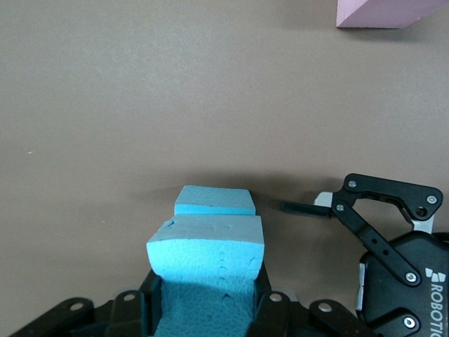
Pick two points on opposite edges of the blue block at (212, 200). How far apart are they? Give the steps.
True size ≈ 5.5 cm
Edges: (177, 200), (252, 200)
Size in pixels = 252 - 177 = 75 px
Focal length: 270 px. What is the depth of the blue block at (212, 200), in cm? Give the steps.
Distance from the camera = focal length × true size / size in pixels = 270 × 5.5 / 75 = 19.8 cm
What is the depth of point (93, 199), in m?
0.25
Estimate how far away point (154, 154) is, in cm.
24.4
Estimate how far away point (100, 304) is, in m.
0.27
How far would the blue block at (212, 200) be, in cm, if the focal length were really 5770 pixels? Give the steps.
Distance from the camera = focal length × true size / size in pixels = 5770 × 5.5 / 75 = 423.1 cm
